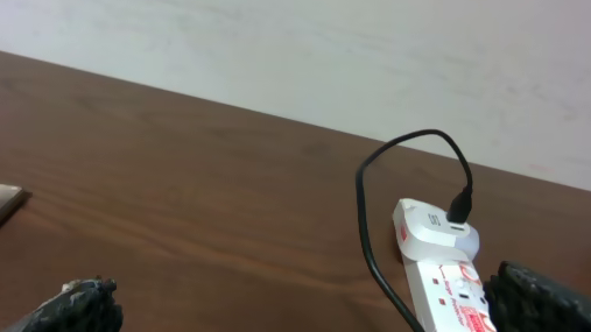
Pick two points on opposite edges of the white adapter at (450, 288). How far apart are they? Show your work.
Real size ~ 6.4 cm
Endpoints: (412, 297), (480, 282)
Size in the image = sqrt((480 - 412)**2 + (297 - 282)**2) = 70 px
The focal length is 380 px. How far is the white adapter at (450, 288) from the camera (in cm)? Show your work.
Distance from the camera = focal length * real size / size in the image = 380 * 6.4 / 70 = 34.7 cm
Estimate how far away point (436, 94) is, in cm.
57.6
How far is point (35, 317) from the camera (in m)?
0.07
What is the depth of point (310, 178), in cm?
47.8
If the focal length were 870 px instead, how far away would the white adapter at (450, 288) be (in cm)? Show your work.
Distance from the camera = focal length * real size / size in the image = 870 * 6.4 / 70 = 79.5 cm
